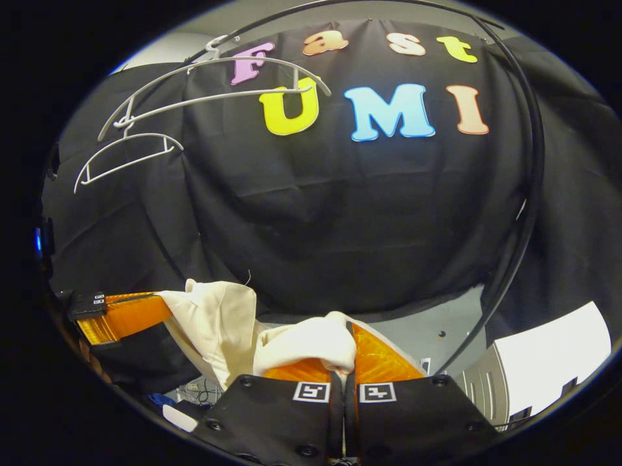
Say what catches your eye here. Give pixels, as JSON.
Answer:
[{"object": "white slatted hamper", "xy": [543, 363]}, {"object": "garment", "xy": [300, 340]}]

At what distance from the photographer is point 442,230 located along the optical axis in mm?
841

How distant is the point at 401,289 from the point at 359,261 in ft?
1.110

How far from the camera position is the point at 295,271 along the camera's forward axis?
106.3cm

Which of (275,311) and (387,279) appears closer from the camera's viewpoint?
(387,279)

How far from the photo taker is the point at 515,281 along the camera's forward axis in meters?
0.691

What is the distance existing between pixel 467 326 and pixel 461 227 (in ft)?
2.437

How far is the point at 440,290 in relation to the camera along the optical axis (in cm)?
106.2

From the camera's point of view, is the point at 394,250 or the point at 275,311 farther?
the point at 275,311

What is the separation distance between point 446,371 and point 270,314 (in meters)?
1.133

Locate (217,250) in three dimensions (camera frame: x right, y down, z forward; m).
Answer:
(-0.532, 0.108, 1.080)

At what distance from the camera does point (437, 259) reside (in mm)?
919

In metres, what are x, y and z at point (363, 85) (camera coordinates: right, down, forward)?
(0.183, -0.711, 0.636)

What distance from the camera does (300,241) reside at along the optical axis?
3.241ft

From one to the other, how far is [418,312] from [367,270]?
541 mm

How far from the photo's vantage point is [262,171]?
887mm

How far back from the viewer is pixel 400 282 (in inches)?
39.56
